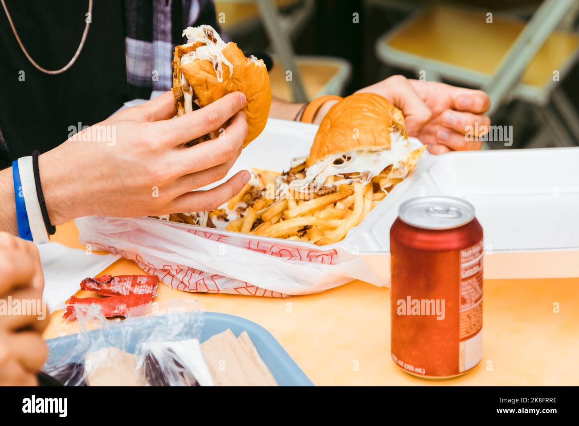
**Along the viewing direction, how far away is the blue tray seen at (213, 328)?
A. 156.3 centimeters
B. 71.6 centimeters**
B. 71.6 centimeters

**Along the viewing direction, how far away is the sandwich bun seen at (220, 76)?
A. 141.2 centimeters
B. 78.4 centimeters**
B. 78.4 centimeters

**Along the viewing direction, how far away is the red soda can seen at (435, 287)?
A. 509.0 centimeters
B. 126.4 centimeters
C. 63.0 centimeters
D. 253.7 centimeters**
C. 63.0 centimeters

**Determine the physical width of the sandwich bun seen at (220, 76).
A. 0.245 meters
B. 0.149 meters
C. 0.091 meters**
C. 0.091 meters

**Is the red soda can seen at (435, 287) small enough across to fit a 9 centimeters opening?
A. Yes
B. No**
A. Yes

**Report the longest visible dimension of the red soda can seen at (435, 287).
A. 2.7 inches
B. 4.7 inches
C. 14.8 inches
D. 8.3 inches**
B. 4.7 inches

